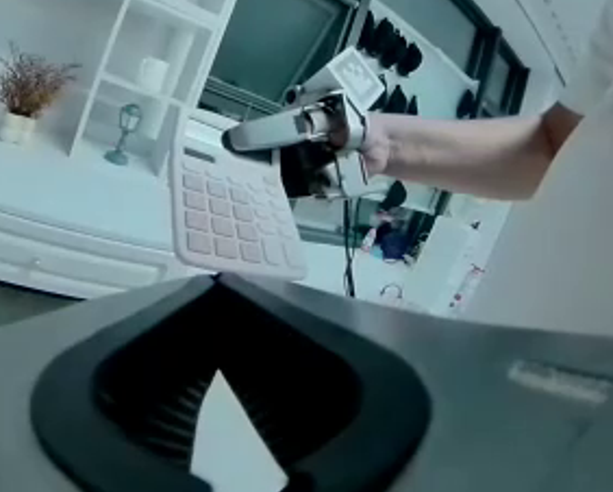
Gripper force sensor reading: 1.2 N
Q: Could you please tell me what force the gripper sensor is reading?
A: 1.2 N
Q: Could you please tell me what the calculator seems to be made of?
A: Plastic
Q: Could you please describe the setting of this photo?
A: It appears to be an indoor room with white shelves and drawers.
Q: Distance of the surface at (392, 288) from the lens? In m, please. No need to be exact.
A: 2.1
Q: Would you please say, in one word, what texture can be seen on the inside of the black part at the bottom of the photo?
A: Ridged
Q: Which one's nearer, the calculator near (229, 210) or the surface at (40, 35)?
A: calculator near (229, 210)
Q: Tell me the distance from the viewpoint to the surface at (329, 183). In m, please. No need to be exact.
A: 0.4
